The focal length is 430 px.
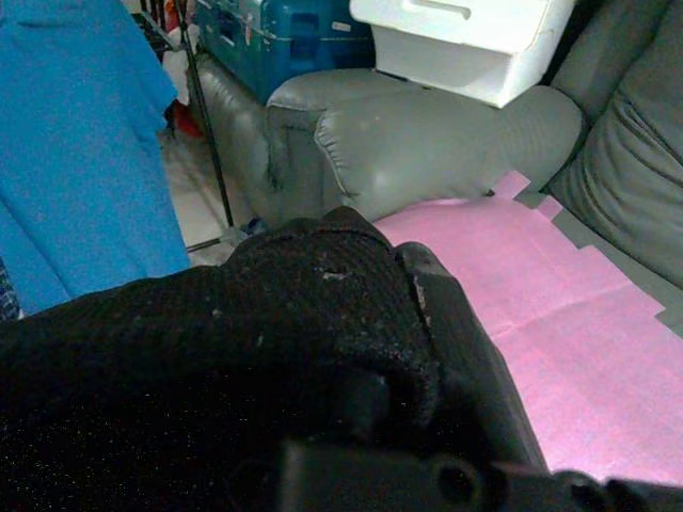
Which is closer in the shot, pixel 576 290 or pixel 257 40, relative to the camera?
pixel 576 290

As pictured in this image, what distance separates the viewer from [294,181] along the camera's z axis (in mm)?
886

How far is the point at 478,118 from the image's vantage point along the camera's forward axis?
762 millimetres

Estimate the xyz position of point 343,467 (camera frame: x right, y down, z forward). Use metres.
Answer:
(0.000, 0.031, 0.060)

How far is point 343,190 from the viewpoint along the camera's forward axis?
0.69 m

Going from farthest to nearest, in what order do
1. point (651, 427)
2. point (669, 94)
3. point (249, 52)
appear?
point (249, 52) → point (669, 94) → point (651, 427)

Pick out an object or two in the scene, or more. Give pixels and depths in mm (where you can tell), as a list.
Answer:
- black fabric (267, 320)
- pink sheet (535, 288): 616 mm

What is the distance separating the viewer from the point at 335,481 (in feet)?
0.20

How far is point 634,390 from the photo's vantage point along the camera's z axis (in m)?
0.51

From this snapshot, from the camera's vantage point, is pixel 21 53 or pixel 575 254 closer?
pixel 21 53

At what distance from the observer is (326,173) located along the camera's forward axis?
737 millimetres

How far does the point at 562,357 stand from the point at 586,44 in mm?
644

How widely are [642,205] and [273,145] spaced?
0.67 m

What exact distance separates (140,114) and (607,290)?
783 mm

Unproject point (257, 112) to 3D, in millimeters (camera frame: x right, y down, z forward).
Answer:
(-182, -299, 942)

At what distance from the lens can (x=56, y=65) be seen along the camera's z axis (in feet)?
1.74

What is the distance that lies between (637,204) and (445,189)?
0.31m

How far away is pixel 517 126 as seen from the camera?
77.5 cm
